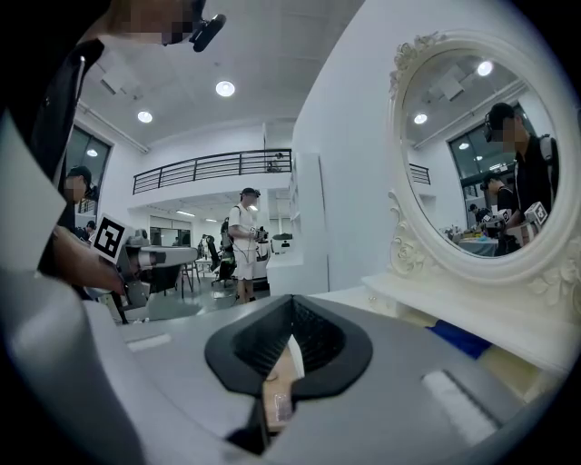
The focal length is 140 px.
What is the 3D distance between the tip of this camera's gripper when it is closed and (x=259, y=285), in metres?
2.704

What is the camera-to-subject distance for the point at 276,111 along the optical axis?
3.815m

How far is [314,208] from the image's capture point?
4.319ft

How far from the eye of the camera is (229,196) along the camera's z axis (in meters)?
3.862

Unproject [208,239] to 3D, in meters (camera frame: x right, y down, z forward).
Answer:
(-1.943, 0.259, 2.819)

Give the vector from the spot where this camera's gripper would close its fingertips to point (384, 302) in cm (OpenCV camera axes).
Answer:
(29.0, 18.0, 24.0)

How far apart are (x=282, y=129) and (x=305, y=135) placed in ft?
10.342

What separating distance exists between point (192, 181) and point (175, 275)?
4532 millimetres

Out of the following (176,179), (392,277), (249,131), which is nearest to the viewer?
(392,277)

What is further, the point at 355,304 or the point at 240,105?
the point at 240,105

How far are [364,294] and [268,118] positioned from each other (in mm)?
5336

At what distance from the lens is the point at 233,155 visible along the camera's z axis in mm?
3746

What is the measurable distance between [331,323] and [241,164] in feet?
14.740

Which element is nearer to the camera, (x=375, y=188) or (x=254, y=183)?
(x=375, y=188)

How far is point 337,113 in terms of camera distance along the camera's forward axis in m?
0.791

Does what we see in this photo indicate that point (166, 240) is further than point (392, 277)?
Yes

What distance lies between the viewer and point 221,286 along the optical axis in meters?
2.613

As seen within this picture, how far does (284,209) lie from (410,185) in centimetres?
431.4

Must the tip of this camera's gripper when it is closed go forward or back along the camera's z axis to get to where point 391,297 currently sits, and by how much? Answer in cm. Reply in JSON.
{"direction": "forward", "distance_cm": 20.9}

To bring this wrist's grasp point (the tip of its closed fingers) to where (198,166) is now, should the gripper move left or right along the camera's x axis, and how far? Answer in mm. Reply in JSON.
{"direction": "left", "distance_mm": 2944}

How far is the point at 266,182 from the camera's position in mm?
3679

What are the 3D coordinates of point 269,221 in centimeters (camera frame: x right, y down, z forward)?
(-65.2, -18.6, 363.3)

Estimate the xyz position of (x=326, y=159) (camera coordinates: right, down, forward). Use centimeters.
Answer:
(30.3, -63.1, 115.8)

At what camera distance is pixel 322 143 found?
1.193 m

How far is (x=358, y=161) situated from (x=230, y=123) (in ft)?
16.662

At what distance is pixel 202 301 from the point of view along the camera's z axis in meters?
1.870

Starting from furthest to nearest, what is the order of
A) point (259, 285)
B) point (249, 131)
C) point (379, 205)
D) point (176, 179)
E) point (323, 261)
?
point (249, 131) → point (176, 179) → point (259, 285) → point (323, 261) → point (379, 205)
